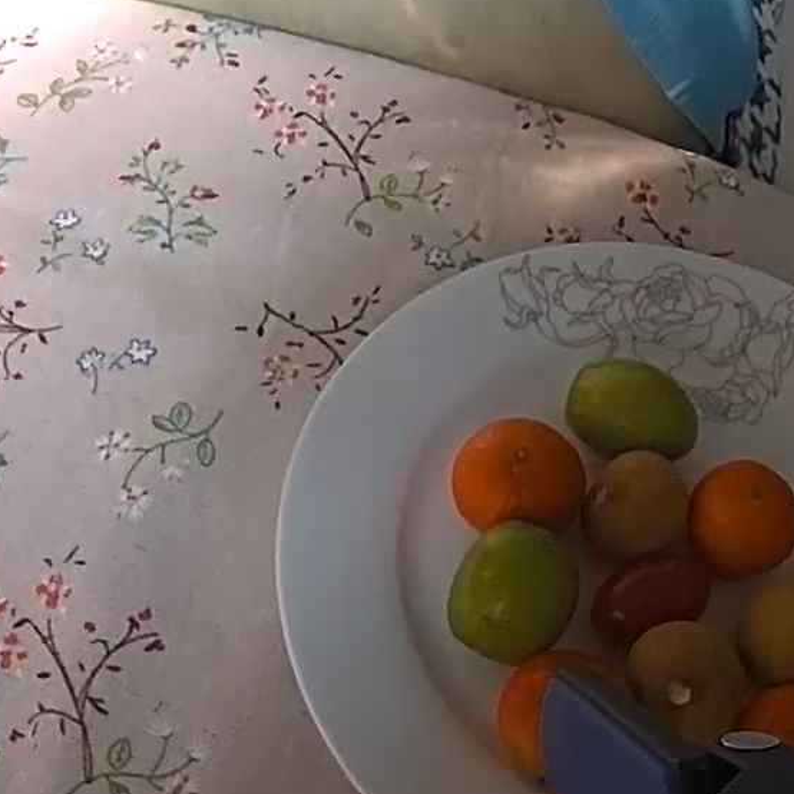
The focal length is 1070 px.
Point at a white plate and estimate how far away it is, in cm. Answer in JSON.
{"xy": [787, 380], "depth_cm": 28.5}
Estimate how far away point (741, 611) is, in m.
0.250
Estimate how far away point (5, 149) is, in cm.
36.9
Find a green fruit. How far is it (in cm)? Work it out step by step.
Position in the image: (516, 575)
Edges: (483, 655), (545, 531)
Size in pixels = sqrt((545 - 483)^2 + (655 - 531)^2) = 139 px
Real size ≈ 3.1 cm
Depth = focal length * real size / size in pixels = 1070 * 3.1 / 139 = 23.9 cm
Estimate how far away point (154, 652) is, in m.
0.261
